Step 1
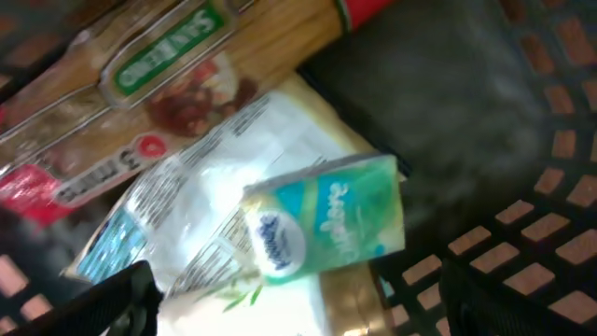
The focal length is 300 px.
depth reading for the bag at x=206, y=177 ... 18.0 cm
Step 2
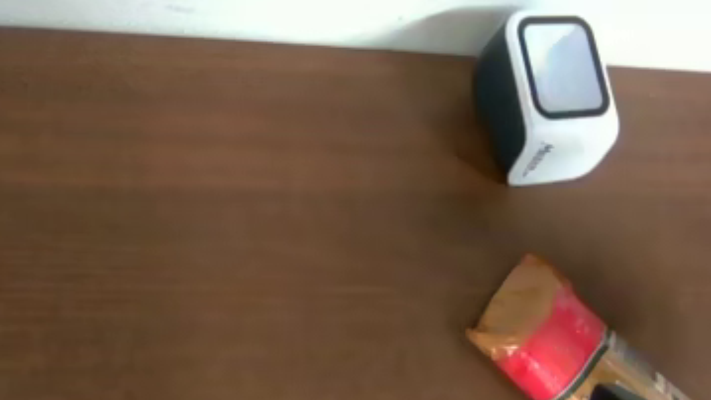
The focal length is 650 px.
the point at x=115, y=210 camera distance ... 43.4 cm
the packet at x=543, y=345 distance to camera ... 45.0 cm
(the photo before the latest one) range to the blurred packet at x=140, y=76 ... 15.6 cm
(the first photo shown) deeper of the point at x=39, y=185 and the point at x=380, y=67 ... the point at x=380, y=67
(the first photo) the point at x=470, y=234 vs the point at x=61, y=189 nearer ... the point at x=61, y=189
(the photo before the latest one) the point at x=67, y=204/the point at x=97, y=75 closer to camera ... the point at x=97, y=75
